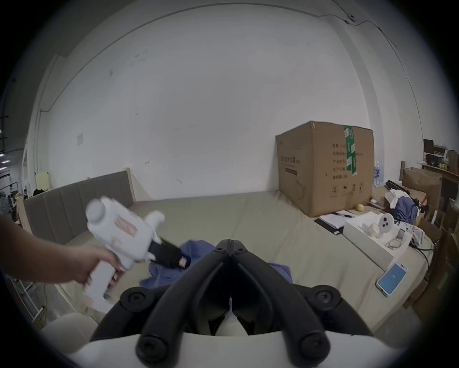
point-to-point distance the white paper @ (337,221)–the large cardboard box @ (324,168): 0.271m
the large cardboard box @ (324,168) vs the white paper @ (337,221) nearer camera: The white paper
